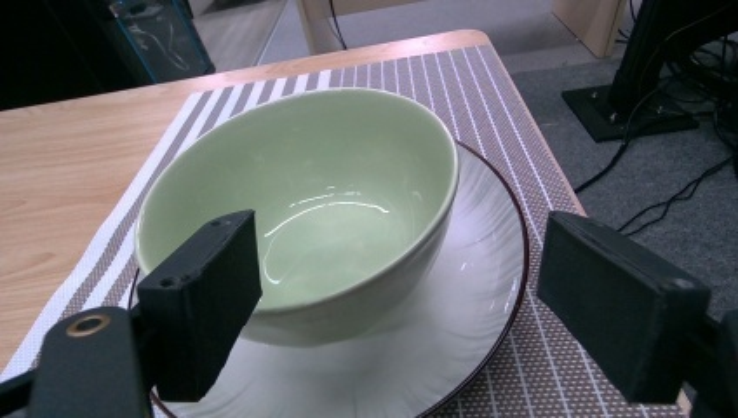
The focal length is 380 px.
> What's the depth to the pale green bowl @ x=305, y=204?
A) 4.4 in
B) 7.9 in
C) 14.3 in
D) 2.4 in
B
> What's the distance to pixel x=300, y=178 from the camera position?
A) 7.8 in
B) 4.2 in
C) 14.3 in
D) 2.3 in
A
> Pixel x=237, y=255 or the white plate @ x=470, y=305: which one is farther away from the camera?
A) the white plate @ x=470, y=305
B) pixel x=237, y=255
A
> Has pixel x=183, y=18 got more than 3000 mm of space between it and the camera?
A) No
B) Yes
A
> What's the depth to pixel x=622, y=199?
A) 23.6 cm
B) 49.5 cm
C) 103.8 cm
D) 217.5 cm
C
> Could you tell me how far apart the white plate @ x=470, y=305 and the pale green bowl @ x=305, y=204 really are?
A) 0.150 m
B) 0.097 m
B
